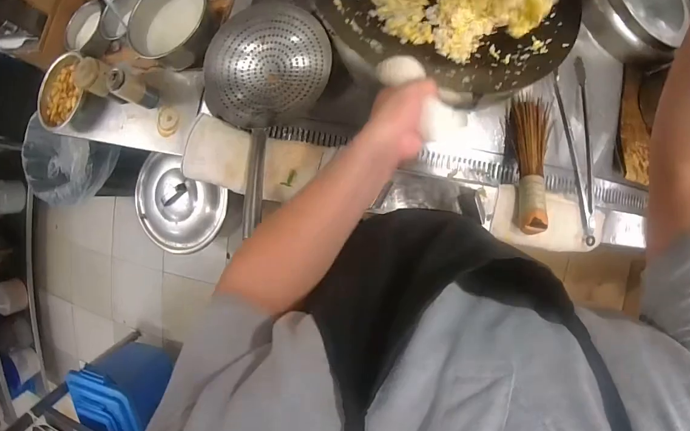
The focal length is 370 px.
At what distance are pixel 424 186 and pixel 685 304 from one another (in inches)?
19.47

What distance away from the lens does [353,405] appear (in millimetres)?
179

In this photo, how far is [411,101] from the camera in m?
0.400

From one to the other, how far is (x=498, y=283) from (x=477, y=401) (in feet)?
0.478

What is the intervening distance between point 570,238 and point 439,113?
1.435ft

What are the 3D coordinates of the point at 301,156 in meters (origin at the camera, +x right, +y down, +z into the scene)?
(-0.081, -0.103, 0.662)

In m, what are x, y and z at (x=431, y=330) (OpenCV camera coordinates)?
(0.055, 0.077, 0.236)

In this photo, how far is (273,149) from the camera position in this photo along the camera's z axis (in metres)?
0.652

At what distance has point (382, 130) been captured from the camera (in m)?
0.391

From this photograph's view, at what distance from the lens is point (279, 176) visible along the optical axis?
63.9cm

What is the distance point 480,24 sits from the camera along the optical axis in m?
0.543

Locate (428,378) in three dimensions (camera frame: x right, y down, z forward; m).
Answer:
(0.044, 0.095, 0.198)

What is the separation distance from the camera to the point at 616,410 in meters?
0.145

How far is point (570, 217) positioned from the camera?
638 millimetres

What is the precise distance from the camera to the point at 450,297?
274mm
